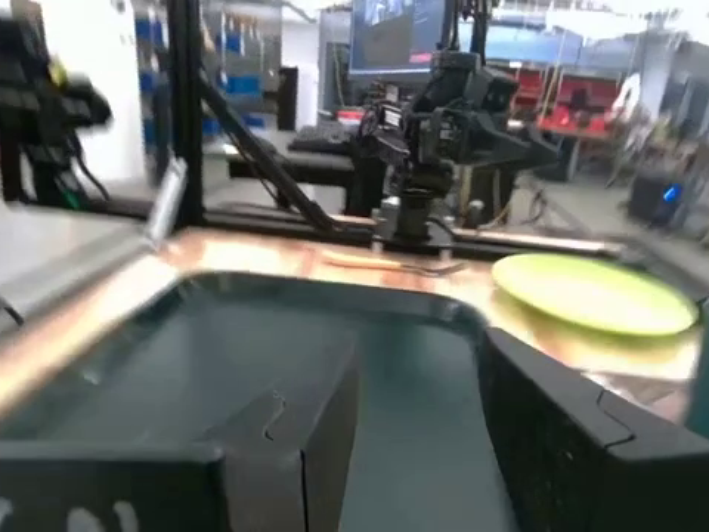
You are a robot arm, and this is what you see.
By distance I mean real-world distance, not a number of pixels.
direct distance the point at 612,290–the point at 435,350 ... 13.8 in
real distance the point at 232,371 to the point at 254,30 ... 181.5 in
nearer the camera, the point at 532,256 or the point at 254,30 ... the point at 532,256
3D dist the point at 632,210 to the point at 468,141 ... 190.2 in
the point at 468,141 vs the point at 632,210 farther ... the point at 632,210
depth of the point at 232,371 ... 16.0 in
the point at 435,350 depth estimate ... 18.4 in
